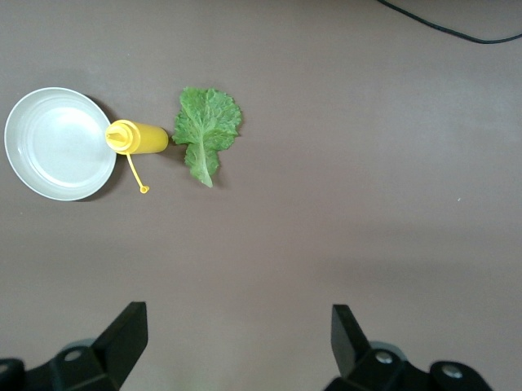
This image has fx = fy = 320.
Query: Someone faces the lens and wants the green lettuce leaf at (209, 117). Starting from the yellow squeeze bottle at (127, 138), which way should they reach, their left or right?
Result: left
Query: Sweeping a vertical line from the image's left edge toward its right, would it reach the green lettuce leaf at (209, 117) before the yellow squeeze bottle at (127, 138)?
Result: no
